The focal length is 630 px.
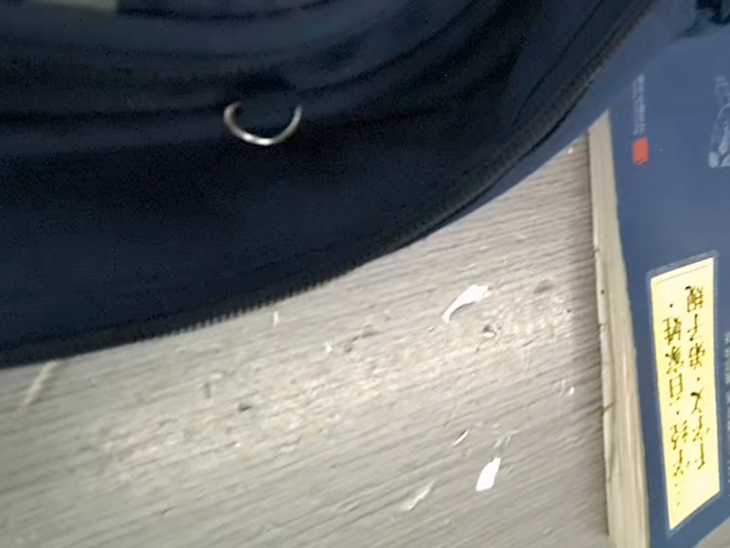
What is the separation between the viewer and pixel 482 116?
0.14 meters

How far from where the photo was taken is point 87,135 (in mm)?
139

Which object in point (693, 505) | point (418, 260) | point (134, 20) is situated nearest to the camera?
point (134, 20)

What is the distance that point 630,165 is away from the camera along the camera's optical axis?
18.1 centimetres

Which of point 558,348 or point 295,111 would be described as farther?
point 558,348

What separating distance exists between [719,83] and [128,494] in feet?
0.67

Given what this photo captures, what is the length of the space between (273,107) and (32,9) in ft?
0.13

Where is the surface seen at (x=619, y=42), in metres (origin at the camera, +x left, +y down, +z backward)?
(-0.052, -0.045, -0.119)

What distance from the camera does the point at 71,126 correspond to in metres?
0.14

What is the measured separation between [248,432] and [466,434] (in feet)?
0.21

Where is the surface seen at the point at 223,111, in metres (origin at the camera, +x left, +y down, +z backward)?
(0.026, -0.031, -0.141)

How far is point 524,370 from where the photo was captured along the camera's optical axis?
204 mm

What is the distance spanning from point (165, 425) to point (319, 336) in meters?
0.04

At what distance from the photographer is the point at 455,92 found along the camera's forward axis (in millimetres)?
142

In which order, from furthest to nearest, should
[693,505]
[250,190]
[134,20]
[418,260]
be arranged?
1. [693,505]
2. [418,260]
3. [250,190]
4. [134,20]

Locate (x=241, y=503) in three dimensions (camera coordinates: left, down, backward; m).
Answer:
(0.031, 0.059, -0.193)

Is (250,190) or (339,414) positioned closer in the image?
(250,190)

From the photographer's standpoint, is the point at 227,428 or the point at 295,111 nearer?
the point at 295,111

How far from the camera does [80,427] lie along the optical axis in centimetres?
17.9

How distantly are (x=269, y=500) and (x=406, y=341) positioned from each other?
0.182ft

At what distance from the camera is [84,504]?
184mm

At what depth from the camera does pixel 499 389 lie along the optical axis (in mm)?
204

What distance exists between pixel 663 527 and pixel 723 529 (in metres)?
0.07
